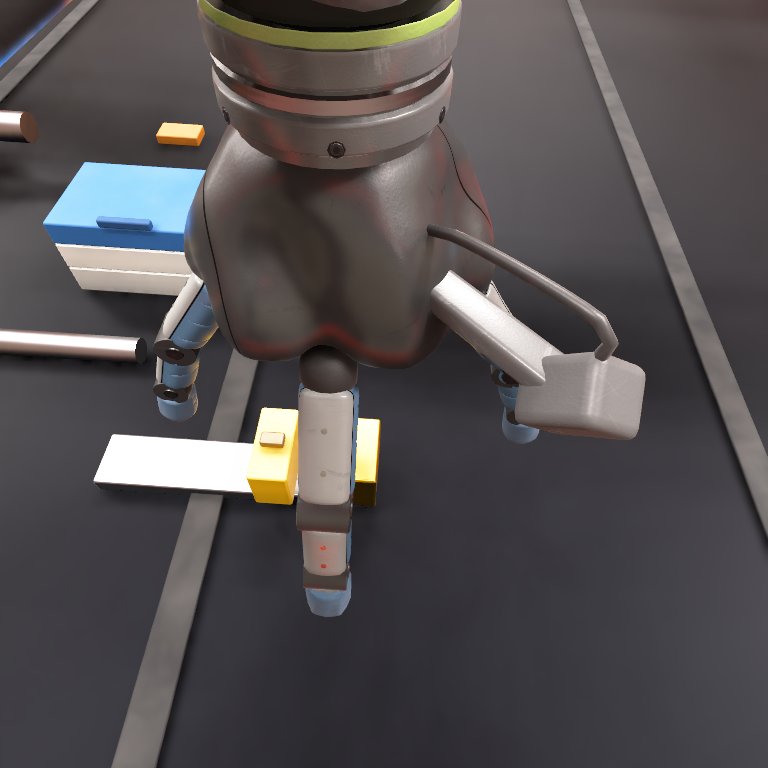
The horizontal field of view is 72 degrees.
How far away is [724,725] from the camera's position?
30.7 centimetres

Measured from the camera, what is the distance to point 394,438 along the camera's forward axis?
0.411 meters

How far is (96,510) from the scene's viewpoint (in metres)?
0.368

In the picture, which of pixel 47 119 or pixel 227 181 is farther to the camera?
pixel 47 119

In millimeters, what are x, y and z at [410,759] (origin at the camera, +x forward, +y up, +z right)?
(292, -210, 15)

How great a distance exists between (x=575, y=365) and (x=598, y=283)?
44.7 centimetres

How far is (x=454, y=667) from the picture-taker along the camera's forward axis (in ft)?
1.048

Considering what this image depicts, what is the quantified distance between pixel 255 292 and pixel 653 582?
0.342 metres

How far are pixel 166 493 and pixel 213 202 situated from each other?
29.1cm

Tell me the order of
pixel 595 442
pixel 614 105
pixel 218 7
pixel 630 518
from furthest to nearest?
pixel 614 105 → pixel 595 442 → pixel 630 518 → pixel 218 7

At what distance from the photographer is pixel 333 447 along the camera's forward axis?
0.536ft

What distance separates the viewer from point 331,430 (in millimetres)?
161

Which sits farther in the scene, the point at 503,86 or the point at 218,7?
the point at 503,86

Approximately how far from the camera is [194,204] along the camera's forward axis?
146 millimetres

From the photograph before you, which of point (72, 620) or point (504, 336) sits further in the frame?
point (72, 620)

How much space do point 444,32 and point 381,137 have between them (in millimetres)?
24

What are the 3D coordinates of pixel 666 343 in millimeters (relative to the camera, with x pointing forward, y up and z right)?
(478, 37, 258)

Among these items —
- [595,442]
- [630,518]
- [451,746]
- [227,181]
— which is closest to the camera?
[227,181]

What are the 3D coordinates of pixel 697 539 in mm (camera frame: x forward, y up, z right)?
(372, -111, 223)

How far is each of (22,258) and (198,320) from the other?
436 mm

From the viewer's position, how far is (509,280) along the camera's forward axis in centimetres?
51.9

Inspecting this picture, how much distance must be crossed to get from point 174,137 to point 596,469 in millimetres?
595

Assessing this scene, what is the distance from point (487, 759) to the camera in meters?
0.293
